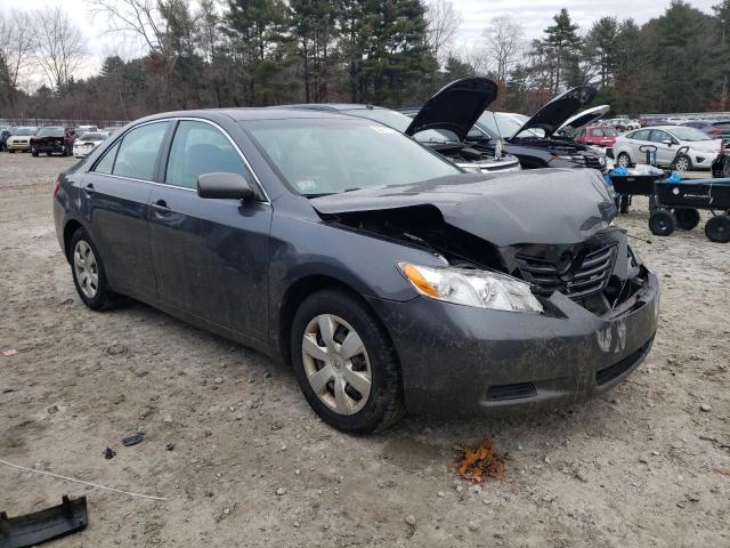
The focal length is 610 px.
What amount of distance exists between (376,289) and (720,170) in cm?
1177

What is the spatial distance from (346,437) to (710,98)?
70.4 meters

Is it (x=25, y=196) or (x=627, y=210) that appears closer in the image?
(x=627, y=210)

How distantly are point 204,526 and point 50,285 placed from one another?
4623mm

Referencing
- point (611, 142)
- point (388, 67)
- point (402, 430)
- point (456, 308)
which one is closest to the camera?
point (456, 308)

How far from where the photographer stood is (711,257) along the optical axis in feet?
23.5

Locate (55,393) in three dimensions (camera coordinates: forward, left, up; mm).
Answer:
(3760, 1923, -740)

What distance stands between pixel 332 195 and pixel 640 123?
49.5 meters

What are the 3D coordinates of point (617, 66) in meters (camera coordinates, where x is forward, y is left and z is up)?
(64.88, -27.07, 22.18)

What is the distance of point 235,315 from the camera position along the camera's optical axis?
3.61 metres

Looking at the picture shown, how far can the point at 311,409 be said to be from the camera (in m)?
3.37

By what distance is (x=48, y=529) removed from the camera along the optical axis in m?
2.44

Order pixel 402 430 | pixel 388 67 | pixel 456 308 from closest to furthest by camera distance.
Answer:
pixel 456 308 < pixel 402 430 < pixel 388 67

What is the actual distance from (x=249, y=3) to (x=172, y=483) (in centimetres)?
4896

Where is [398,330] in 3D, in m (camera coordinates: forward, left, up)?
(2.73, -0.15, -0.25)

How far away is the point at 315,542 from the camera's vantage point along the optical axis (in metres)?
2.39

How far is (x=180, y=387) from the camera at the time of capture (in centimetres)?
377

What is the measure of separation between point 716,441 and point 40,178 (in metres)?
20.5

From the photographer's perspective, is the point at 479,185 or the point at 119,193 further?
the point at 119,193

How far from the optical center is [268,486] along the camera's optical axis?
273 cm

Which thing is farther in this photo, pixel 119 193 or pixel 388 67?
pixel 388 67

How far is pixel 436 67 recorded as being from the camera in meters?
50.1

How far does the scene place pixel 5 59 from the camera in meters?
66.3
